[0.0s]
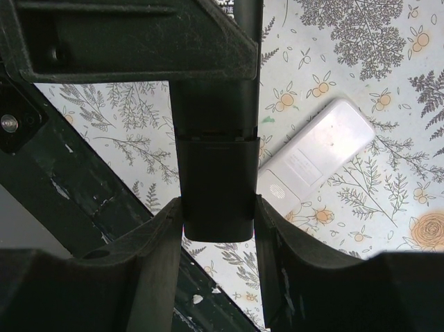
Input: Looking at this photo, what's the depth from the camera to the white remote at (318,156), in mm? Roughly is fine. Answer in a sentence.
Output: The camera is 266 mm from the white remote at (318,156).
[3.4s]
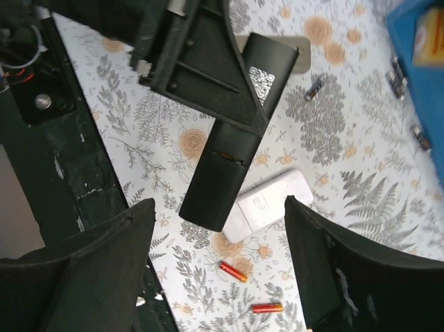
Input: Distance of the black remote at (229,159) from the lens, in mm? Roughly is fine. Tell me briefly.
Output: Looks like 214 mm.
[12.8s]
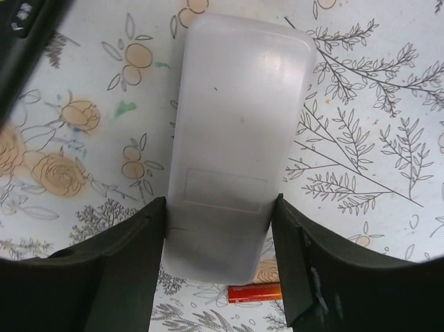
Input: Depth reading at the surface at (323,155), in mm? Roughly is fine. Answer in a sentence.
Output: That's 152 mm.
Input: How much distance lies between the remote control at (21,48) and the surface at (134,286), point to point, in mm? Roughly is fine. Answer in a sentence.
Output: It comes to 111 mm.
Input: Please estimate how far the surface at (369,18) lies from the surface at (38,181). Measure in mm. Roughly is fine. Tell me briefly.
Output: About 193 mm.
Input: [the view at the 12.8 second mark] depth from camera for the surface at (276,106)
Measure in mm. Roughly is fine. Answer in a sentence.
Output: The depth is 116 mm.
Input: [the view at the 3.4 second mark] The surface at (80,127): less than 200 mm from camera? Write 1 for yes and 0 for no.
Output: 0
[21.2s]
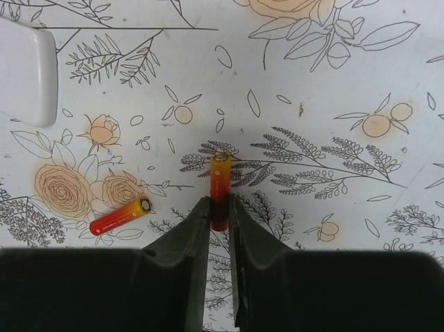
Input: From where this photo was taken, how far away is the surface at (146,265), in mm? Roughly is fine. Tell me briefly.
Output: Roughly 39 mm.
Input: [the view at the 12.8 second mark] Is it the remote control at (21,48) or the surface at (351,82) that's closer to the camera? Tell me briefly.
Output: the remote control at (21,48)
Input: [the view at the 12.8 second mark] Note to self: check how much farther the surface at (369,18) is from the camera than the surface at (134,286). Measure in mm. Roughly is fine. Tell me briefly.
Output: Roughly 35 mm.
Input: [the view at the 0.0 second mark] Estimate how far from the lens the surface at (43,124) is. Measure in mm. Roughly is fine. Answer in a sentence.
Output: Its depth is about 305 mm.
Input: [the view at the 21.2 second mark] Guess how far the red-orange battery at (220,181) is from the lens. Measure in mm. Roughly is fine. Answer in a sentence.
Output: The red-orange battery at (220,181) sits about 138 mm away.
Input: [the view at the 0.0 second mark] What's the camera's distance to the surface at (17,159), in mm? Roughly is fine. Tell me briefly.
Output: About 318 mm from the camera.
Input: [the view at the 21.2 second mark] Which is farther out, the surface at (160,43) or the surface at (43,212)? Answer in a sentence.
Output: The surface at (43,212) is deeper.
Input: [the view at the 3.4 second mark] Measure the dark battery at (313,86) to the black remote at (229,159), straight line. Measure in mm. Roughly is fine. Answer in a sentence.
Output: It comes to 236 mm.
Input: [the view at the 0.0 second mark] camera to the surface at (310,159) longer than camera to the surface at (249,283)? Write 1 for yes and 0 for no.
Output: 0
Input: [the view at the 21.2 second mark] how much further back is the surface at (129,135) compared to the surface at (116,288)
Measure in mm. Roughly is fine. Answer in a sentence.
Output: That's about 113 mm.
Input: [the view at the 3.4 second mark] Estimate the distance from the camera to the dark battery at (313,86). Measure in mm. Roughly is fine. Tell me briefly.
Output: About 384 mm.
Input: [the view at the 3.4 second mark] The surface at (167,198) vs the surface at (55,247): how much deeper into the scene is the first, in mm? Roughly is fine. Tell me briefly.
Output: Close to 295 mm.
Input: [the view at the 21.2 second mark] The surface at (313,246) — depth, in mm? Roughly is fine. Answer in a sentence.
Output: It's about 156 mm away.
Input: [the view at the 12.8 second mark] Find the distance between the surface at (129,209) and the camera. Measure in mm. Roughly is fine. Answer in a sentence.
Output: The camera is 164 mm from the surface at (129,209).
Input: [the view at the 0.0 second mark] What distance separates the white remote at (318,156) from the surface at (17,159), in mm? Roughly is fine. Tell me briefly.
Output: Roughly 340 mm in a straight line.
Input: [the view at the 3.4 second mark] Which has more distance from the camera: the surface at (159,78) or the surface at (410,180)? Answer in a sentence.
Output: The farther one is the surface at (410,180).
